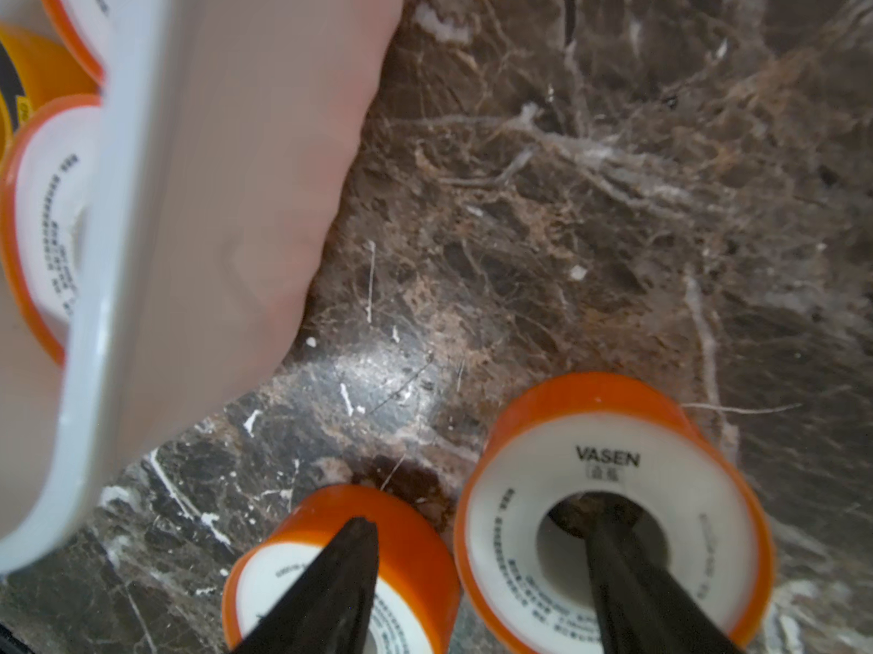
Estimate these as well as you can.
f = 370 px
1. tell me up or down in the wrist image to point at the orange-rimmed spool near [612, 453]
Up
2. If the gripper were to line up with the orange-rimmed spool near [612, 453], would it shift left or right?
Right
